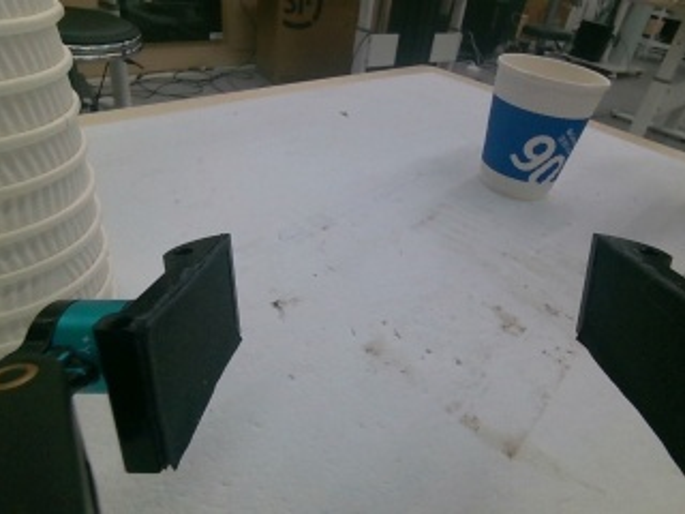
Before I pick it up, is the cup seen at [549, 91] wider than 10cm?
no
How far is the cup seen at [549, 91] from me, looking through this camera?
about 30.6cm
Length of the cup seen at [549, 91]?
about 11.0cm
